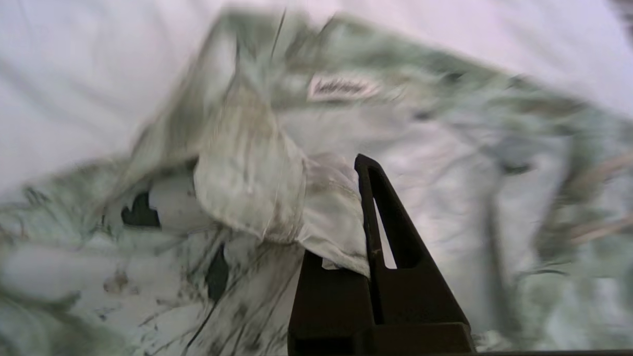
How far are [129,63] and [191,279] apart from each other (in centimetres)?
12.8

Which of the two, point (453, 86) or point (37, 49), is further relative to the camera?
point (453, 86)

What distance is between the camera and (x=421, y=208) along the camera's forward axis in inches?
9.75

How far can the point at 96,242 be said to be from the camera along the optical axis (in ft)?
0.535

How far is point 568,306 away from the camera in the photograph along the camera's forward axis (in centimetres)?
24.3

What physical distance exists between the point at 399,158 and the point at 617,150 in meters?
0.211

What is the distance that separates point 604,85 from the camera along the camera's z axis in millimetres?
381

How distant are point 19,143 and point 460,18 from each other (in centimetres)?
35.7

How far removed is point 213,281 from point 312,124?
11.6 cm

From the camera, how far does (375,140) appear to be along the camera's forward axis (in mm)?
245

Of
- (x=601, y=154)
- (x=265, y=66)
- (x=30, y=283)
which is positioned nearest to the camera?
(x=30, y=283)

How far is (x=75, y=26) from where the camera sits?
192mm

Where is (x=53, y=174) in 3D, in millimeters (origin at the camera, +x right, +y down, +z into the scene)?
(-126, -1, 163)

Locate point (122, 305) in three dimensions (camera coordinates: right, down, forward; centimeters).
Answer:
(-9.3, 6.1, 16.2)

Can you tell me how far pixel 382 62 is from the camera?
0.781 feet

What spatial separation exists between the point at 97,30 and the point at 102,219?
0.111m

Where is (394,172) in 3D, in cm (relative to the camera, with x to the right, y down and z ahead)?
(5.7, -0.4, 24.4)

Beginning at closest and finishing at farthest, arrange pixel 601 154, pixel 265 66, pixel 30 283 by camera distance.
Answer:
pixel 30 283 < pixel 265 66 < pixel 601 154

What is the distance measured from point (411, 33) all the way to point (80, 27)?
246mm

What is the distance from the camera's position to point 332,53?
224mm

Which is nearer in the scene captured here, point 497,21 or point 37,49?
point 37,49

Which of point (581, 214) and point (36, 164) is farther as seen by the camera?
point (581, 214)

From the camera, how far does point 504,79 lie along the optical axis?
0.273m
